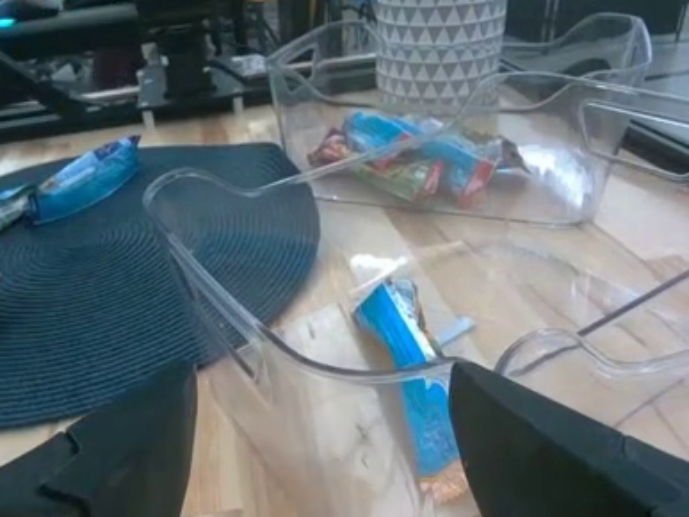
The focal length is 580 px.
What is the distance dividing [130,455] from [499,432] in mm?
54

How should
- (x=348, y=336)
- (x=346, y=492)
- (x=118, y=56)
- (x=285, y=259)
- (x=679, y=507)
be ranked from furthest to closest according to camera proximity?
(x=118, y=56) > (x=285, y=259) > (x=348, y=336) > (x=346, y=492) > (x=679, y=507)

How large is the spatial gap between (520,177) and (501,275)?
4.47 inches

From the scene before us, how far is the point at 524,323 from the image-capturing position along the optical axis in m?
0.33

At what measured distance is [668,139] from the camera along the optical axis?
504 millimetres

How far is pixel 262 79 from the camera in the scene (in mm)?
720

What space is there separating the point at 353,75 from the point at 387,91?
0.09 m

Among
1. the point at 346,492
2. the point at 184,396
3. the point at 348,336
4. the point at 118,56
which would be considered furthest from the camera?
the point at 118,56

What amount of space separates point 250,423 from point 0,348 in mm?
170

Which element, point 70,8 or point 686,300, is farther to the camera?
point 70,8

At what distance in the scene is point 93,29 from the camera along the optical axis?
1028 millimetres

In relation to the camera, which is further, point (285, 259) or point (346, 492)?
point (285, 259)

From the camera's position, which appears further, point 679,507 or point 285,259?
point 285,259

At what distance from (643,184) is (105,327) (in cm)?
40.8

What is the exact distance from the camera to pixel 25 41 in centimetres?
99.8

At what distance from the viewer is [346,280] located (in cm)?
37.2

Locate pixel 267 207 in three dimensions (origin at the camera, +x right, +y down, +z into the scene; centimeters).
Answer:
(-5.9, -3.8, 43.3)

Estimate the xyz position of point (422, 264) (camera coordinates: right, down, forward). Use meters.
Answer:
(0.050, 0.004, 0.387)

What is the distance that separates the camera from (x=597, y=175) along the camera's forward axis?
1.357ft

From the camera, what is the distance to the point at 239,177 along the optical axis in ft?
1.61

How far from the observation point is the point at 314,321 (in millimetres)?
338

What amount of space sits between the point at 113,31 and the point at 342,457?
3.389 ft

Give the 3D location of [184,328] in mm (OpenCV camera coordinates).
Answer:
(-96, 42, 333)
